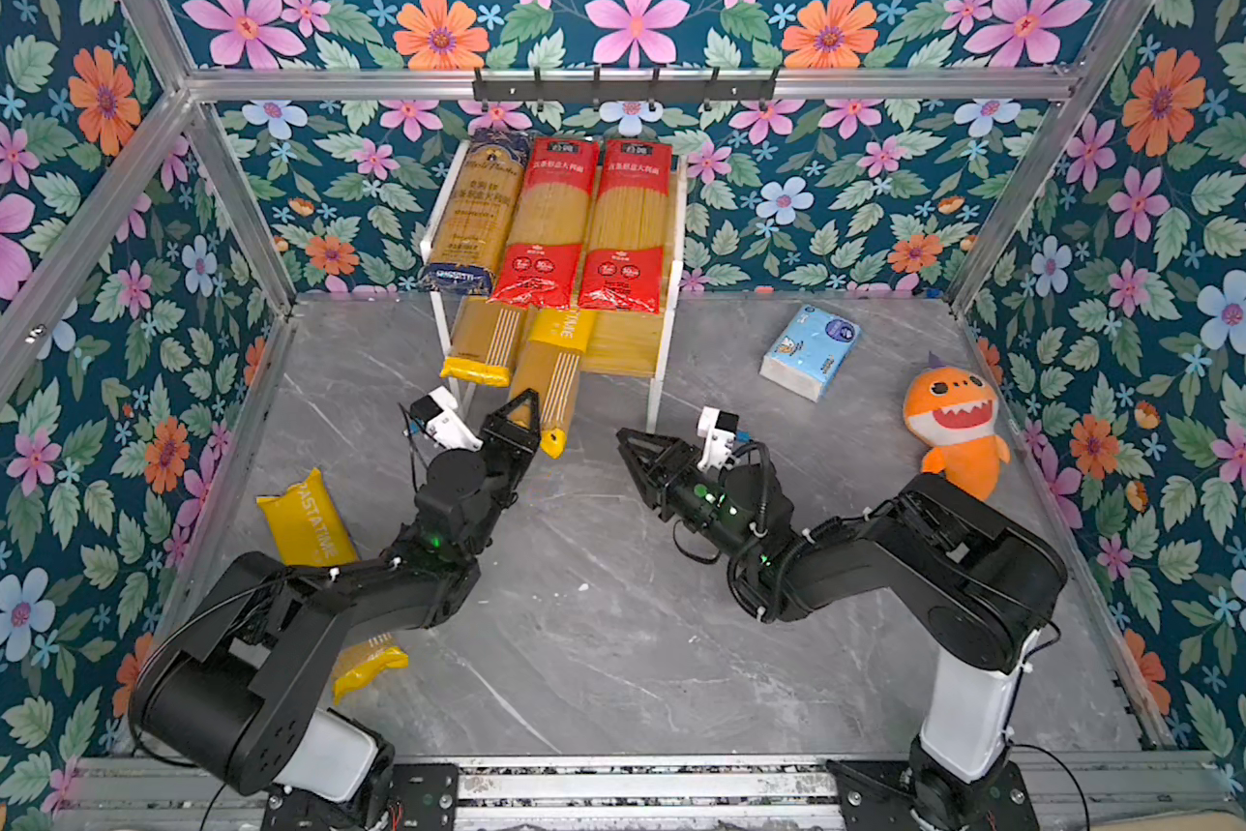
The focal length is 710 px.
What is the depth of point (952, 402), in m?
0.98
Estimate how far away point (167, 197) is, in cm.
95.9
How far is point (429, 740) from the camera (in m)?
0.81
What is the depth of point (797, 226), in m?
1.15
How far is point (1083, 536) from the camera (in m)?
0.99
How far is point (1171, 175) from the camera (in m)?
0.82
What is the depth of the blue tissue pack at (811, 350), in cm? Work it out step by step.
Edge pixels: (781, 332), (841, 369)
Actual span: about 10.3 cm
Span in the image = sqrt((841 - 781)^2 + (369 - 332)^2) = 70 px
Depth = focal length * actual span / span in the image = 710 * 10.3 / 70 = 104.5 cm
